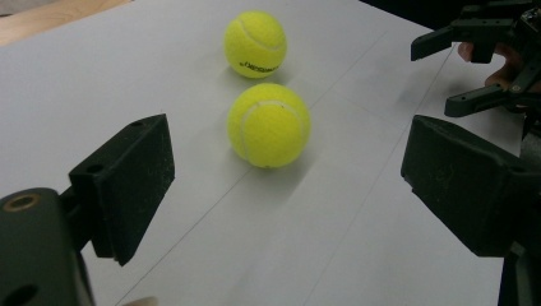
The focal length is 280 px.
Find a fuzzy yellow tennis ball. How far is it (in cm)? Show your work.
Position in the image: (269, 115)
Edge pixels: (231, 107), (305, 144)
Size in pixels = sqrt((305 - 231)^2 + (144 - 107)^2) = 83 px
True size ≈ 6.2 cm
Depth = focal length * true size / size in pixels = 280 * 6.2 / 83 = 20.9 cm
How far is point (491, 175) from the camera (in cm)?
6.6
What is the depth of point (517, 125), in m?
0.315
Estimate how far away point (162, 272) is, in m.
0.175
